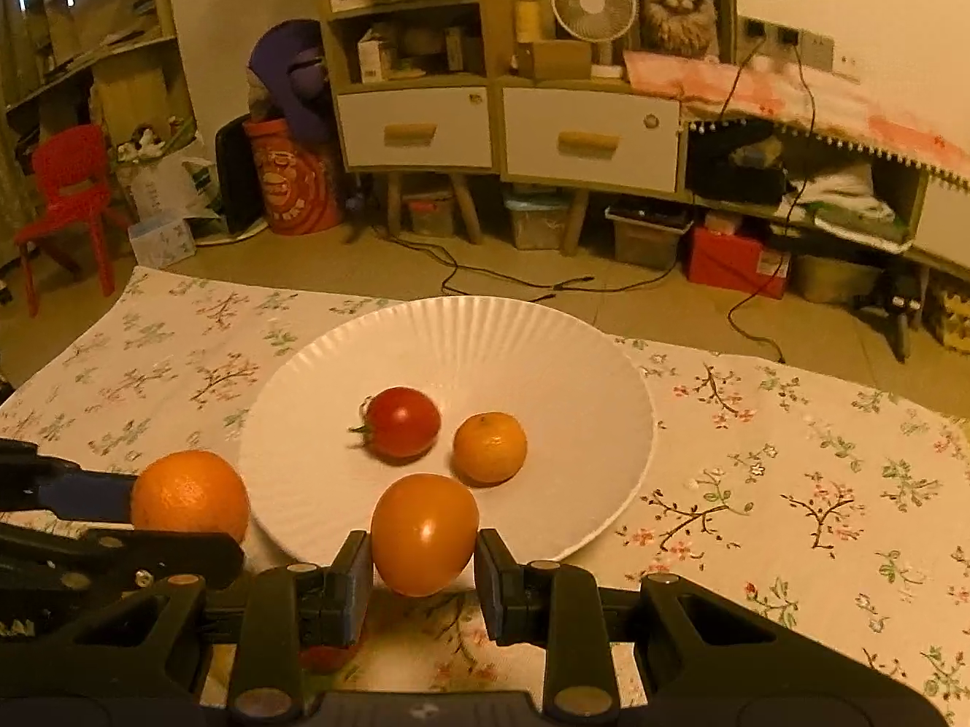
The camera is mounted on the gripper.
Q: Imagine arms parked at each side of the frame. Which arm, right or left, would need to stretch more to reach the orange at (185, 489)?
A: Right.
Q: If someone meant to list the orange at (185, 489) and the red tomato at (399, 420) from left to right but mistakenly went right to left, which would they name first, the orange at (185, 489) or the red tomato at (399, 420)?
A: The red tomato.
Q: If the red tomato at (399, 420) and the orange at (185, 489) were slid sideways until both sat on one line of sight from the camera, which would be hidden behind the other, the red tomato at (399, 420) or the orange at (185, 489)?
A: The red tomato.
